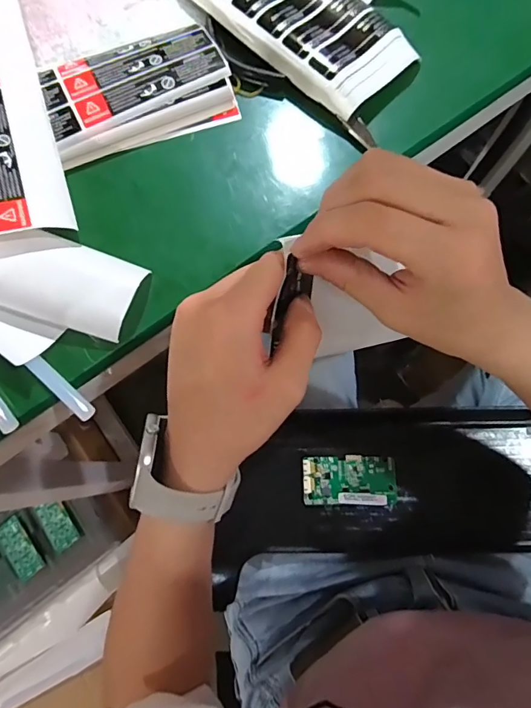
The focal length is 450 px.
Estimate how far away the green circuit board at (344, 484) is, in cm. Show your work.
Opposite edges: (302, 479), (396, 481)
Physical size ≈ 9.7 cm
Size in the image = sqrt((396 - 302)^2 + (481 - 479)^2) = 94 px
Distance from the camera = focal length * physical size / size in the image = 450 * 9.7 / 94 = 46.4 cm
